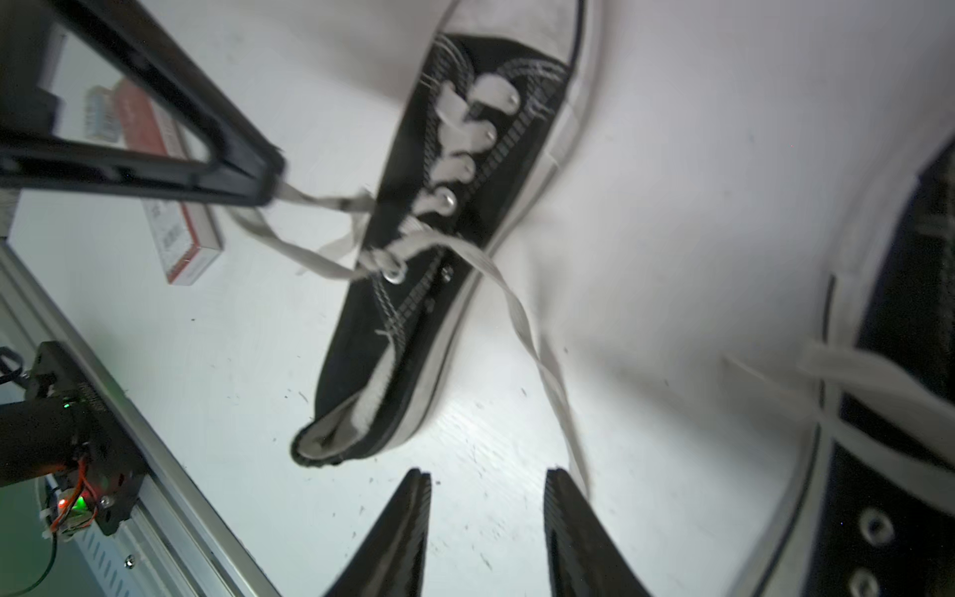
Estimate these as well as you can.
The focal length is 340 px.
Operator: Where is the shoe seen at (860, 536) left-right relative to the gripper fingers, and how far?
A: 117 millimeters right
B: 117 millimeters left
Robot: A
